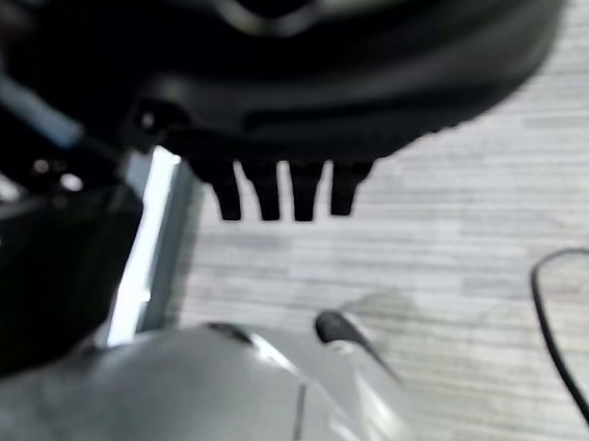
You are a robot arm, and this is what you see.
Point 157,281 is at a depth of 24 inches.
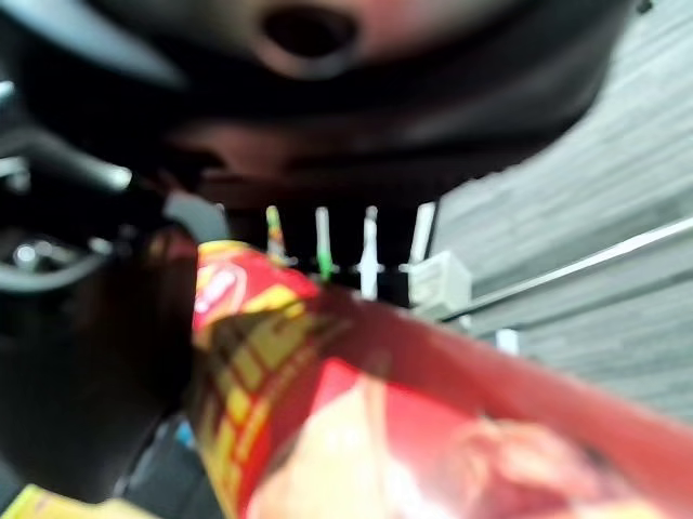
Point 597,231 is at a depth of 37 inches.
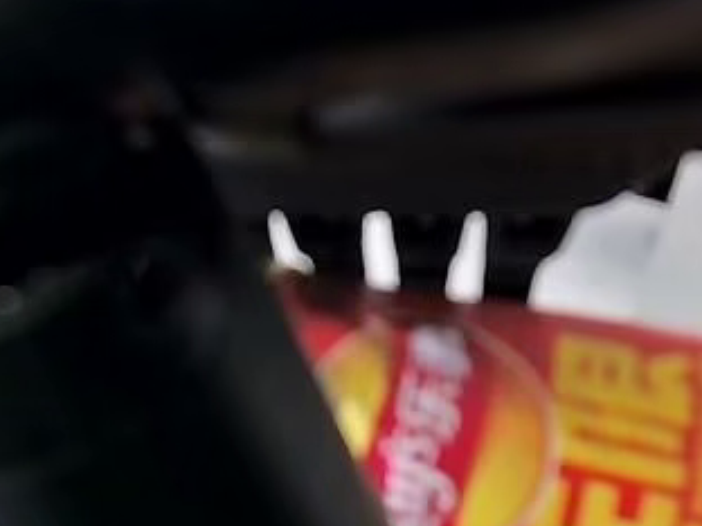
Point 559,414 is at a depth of 4 inches.
